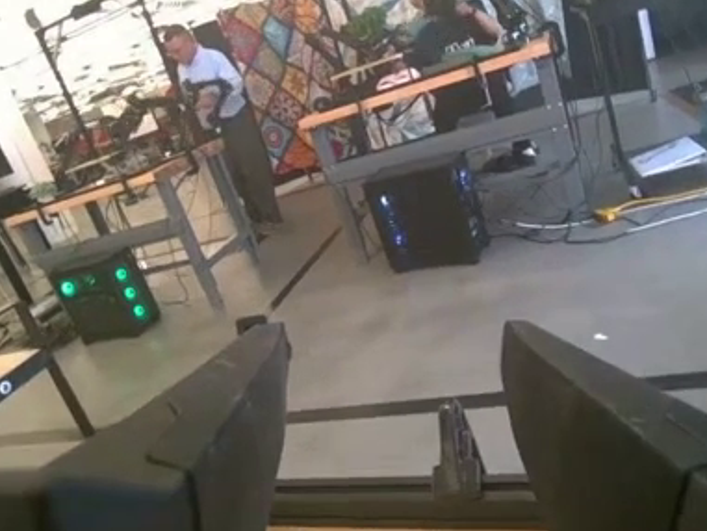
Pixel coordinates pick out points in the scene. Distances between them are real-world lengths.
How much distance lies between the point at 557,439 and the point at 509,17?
126.78 inches

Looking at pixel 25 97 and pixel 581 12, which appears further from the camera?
pixel 25 97

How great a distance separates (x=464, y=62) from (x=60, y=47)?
7.757 ft

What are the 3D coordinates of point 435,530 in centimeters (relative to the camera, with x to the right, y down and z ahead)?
(4.4, 14.4, 33.3)

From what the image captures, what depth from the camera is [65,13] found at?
342.2 centimetres

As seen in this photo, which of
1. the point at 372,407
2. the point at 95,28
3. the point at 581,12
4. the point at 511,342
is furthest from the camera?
the point at 95,28

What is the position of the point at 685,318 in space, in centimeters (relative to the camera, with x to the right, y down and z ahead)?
(103.9, 16.4, 189.8)

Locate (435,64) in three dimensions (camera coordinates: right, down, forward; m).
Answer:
(0.406, -1.006, 2.989)

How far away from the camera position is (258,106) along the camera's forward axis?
3.714 metres

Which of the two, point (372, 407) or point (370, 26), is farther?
point (370, 26)

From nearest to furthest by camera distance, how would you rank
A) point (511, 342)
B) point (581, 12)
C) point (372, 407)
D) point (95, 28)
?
point (511, 342)
point (372, 407)
point (581, 12)
point (95, 28)

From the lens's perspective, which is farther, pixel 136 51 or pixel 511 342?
pixel 136 51

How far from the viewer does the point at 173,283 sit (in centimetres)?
373.4

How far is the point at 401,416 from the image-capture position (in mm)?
1958

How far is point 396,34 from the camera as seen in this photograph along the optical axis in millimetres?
3151

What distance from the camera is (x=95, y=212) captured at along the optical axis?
354.0 cm

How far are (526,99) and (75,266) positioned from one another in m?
2.566

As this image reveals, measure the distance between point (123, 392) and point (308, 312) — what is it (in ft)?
3.102

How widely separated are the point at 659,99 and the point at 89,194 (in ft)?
11.065

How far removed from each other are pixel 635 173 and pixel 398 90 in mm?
1176

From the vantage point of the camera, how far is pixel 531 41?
2.742 m

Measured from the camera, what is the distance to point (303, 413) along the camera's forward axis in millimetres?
2173

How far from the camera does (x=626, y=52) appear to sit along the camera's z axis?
3.034 metres
